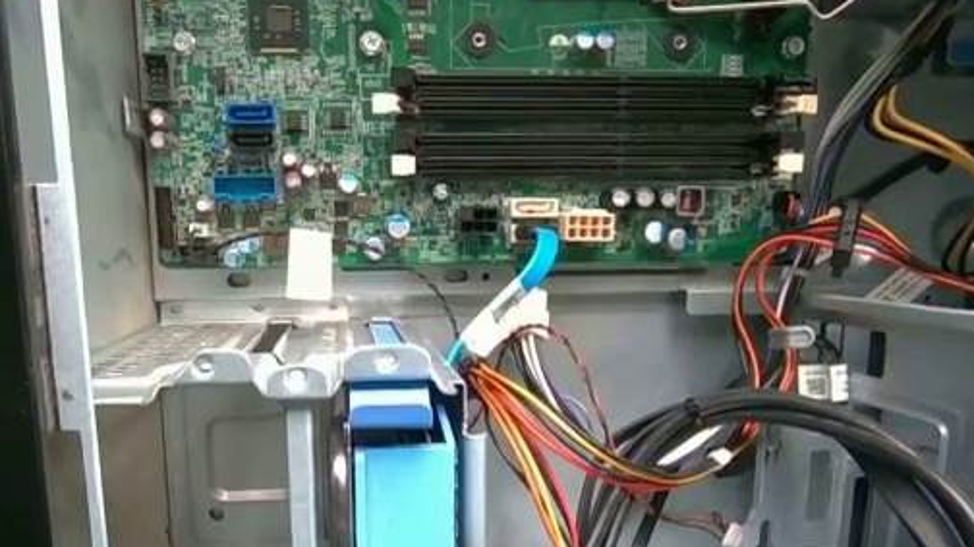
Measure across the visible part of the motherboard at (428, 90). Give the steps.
Physical span ≈ 23.7 cm
Edges: (143, 90), (806, 90)
Span in pixels = 806 - 143 = 663 px
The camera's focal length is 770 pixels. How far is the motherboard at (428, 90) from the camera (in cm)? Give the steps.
Distance from the camera = focal length · physical span / span in pixels = 770 · 23.7 / 663 = 27.5 cm
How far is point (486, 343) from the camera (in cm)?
24.3
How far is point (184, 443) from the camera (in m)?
0.312
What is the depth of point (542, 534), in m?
0.329
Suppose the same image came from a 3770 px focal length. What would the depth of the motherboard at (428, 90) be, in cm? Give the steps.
Distance from the camera = focal length · physical span / span in pixels = 3770 · 23.7 / 663 = 134.8 cm
